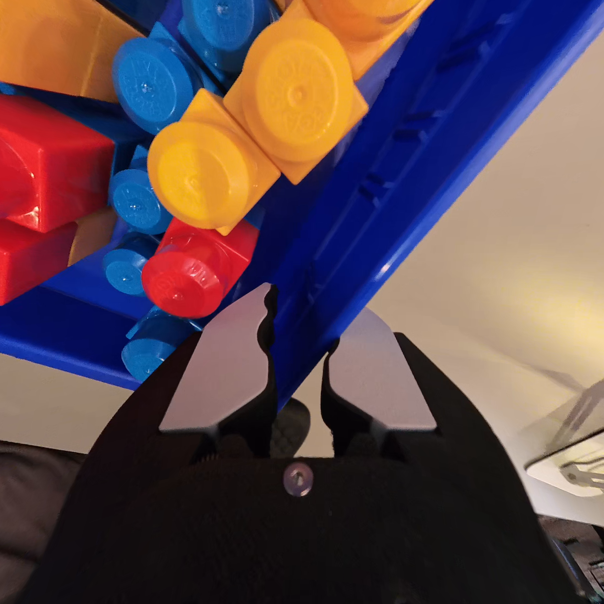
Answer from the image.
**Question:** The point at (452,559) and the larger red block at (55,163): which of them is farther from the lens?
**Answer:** larger red block at (55,163)

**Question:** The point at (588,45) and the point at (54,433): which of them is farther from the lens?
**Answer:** point at (54,433)

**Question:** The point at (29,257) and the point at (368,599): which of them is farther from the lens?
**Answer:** point at (29,257)

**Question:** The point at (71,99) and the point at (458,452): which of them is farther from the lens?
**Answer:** point at (71,99)

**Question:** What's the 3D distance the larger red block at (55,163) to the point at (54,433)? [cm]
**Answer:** 35.3

